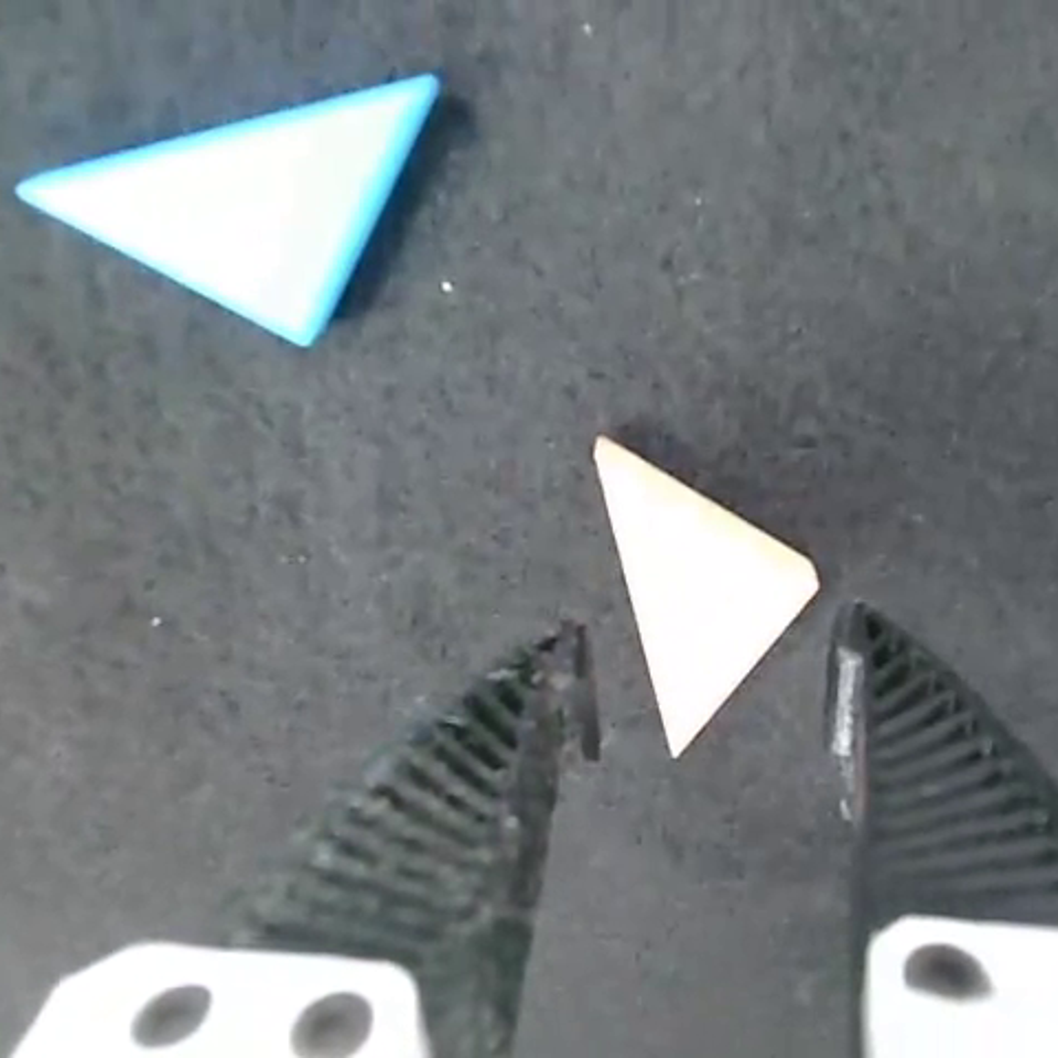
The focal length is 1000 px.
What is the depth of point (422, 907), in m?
0.085
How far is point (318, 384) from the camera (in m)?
0.131
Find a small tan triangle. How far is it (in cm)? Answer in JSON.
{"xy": [699, 589], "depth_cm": 13.6}
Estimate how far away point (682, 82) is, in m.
0.119
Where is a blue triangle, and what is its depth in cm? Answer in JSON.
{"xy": [245, 199], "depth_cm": 11.5}
